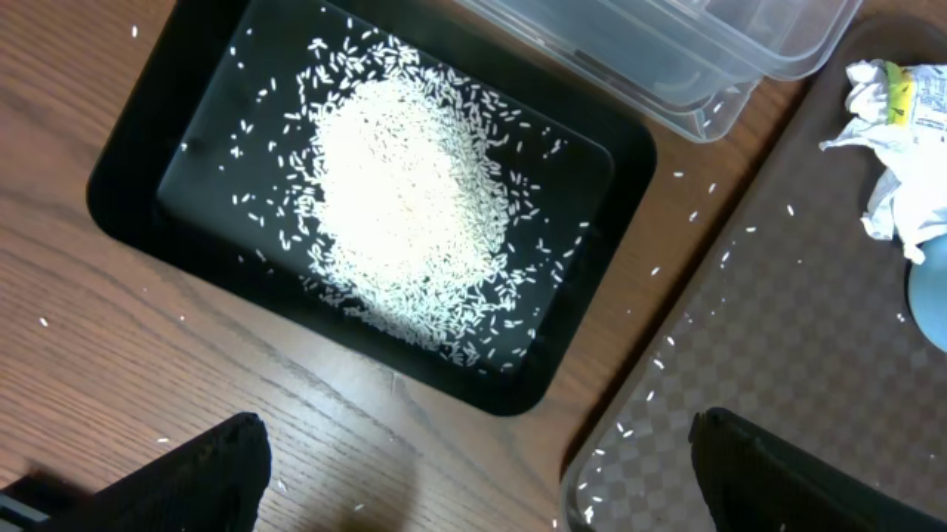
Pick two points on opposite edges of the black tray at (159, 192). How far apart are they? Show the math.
Physical size ≈ 27.9 cm
Edges: (149, 64), (602, 275)
Size in the image = √((602 - 149)² + (275 - 64)²) = 500 px
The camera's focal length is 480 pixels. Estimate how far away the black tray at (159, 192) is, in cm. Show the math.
Distance from the camera = focal length × physical size / size in the image = 480 × 27.9 / 500 = 26.8 cm
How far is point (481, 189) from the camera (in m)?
0.30
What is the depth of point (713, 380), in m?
0.32
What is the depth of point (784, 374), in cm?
32.1
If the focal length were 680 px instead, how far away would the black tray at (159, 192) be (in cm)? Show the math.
Distance from the camera = focal length × physical size / size in the image = 680 × 27.9 / 500 = 37.9 cm
